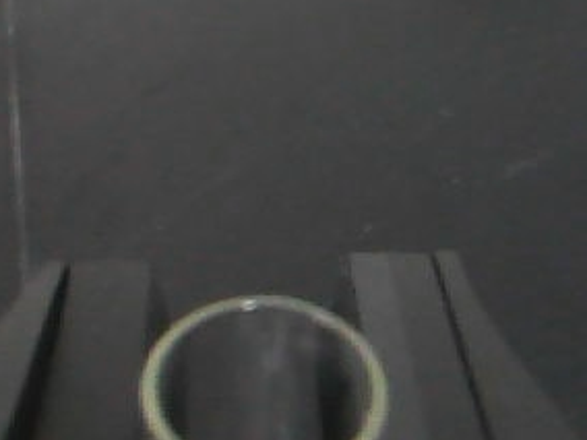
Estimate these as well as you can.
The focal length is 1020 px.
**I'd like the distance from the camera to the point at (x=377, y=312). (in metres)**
0.100 metres.

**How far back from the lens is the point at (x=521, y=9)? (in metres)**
0.316 metres.

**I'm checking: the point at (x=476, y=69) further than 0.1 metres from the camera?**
Yes.

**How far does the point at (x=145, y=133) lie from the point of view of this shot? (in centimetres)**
34.5 centimetres.

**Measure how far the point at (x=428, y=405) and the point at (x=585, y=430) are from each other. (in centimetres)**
15.9 centimetres.

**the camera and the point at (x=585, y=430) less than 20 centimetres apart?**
No.

